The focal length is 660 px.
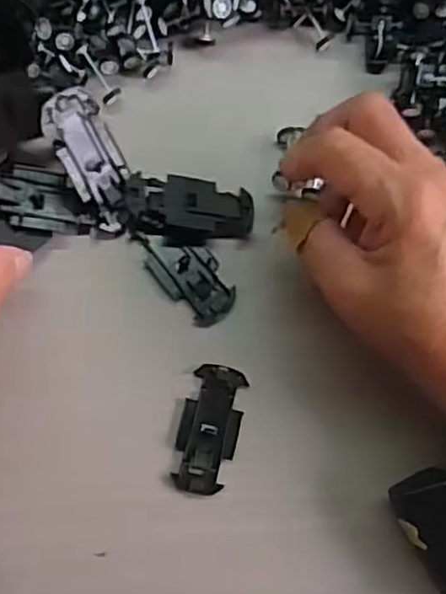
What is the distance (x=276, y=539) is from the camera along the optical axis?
1.050 feet

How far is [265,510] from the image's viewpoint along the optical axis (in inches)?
12.73

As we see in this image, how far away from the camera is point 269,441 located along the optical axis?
1.092ft

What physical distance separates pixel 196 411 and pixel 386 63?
21.4 cm

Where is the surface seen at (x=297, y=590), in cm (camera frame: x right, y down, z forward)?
(3.8, 14.8, 31.4)

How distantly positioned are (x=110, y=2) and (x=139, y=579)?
11.08 inches

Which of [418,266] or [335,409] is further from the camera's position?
[335,409]

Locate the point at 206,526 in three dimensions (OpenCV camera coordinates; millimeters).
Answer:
(-9, 115, 318)

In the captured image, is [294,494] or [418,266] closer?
[418,266]

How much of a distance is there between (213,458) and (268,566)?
0.201 feet

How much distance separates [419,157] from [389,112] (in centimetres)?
2.6

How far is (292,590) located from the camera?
1.029ft

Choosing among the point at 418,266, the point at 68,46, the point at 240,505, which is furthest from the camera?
the point at 68,46

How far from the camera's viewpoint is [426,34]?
0.38 metres

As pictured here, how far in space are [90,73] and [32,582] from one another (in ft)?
0.83

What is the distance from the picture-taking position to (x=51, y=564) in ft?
1.00

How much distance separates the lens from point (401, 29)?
15.15 inches

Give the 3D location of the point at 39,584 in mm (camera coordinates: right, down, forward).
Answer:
(-89, 138, 299)

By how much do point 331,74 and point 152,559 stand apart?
0.27 m

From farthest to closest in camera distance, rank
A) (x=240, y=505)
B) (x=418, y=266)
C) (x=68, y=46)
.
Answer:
(x=68, y=46), (x=240, y=505), (x=418, y=266)

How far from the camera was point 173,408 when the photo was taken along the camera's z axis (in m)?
0.33

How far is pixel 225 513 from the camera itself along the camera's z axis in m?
0.32

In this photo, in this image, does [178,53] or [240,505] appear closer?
[240,505]
